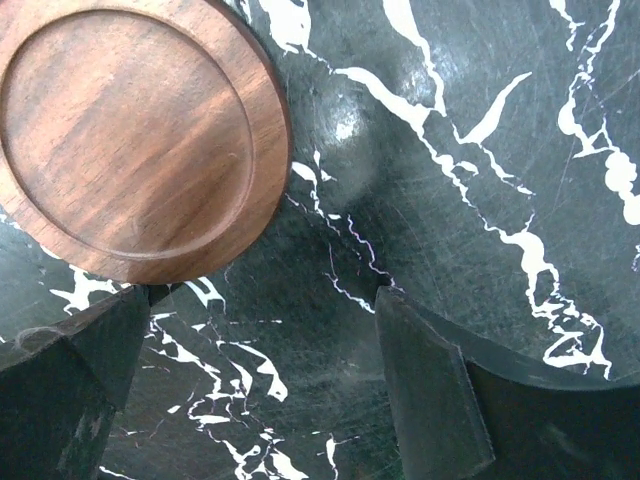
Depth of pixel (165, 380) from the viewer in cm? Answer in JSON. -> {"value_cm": 16.7}
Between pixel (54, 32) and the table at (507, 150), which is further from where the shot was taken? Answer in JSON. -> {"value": "table at (507, 150)"}
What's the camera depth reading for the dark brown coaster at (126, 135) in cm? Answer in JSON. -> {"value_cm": 11.6}
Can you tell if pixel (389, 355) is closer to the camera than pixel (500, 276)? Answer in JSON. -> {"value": true}
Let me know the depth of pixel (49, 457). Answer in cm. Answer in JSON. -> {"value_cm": 8.0}
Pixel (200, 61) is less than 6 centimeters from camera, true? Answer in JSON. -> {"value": false}
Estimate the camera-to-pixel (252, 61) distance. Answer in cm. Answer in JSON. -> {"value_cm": 11.0}
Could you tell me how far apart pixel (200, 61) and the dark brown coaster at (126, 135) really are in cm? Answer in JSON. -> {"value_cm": 2.9}
